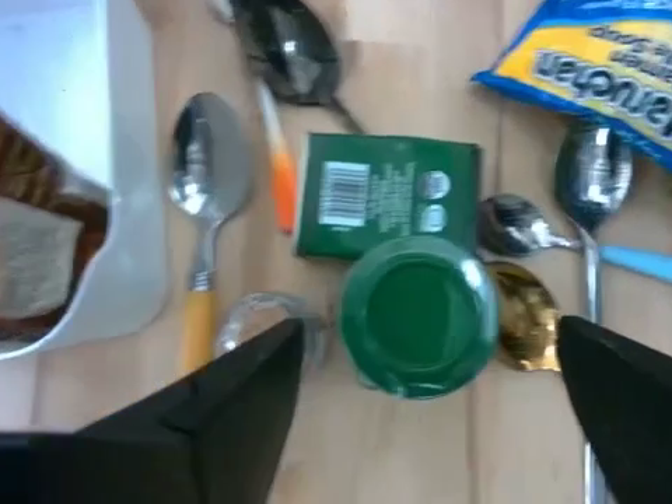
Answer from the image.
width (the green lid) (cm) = 4.2
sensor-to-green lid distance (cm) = 12.3
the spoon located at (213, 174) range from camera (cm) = 21.9
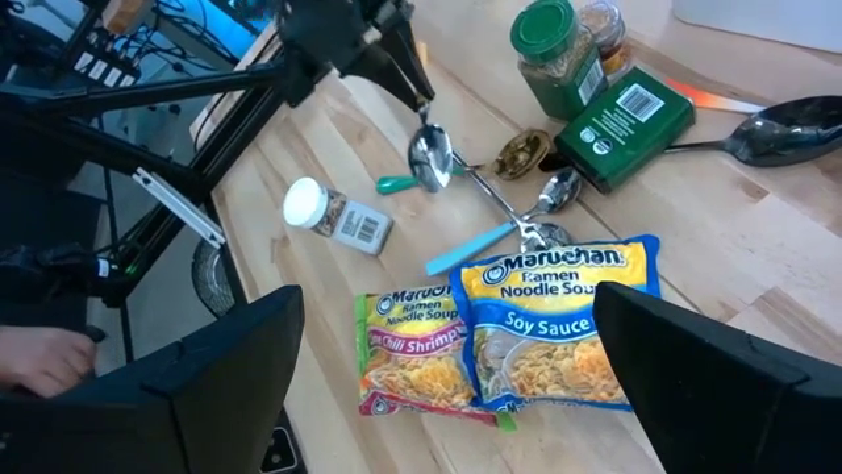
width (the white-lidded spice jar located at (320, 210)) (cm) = 4.0
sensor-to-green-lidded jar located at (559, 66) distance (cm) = 29.6
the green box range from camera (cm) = 31.0
